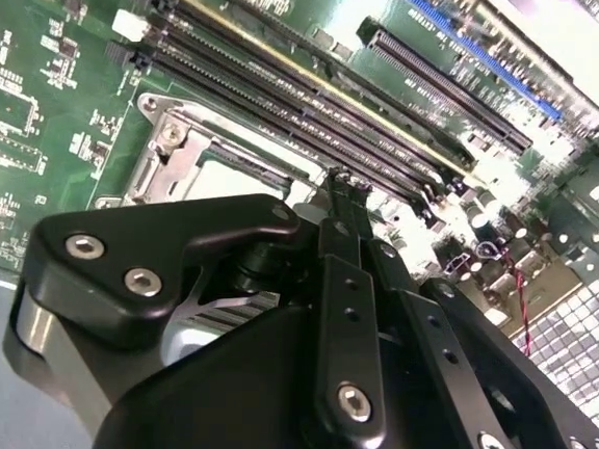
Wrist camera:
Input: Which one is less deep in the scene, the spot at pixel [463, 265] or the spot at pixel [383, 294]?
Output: the spot at pixel [383, 294]
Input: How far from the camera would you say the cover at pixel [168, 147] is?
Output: around 172mm
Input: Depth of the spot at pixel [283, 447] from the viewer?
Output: around 61mm
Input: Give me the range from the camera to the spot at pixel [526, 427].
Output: around 85mm
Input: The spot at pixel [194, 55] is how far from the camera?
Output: around 149mm
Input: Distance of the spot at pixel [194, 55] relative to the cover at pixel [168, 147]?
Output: around 41mm
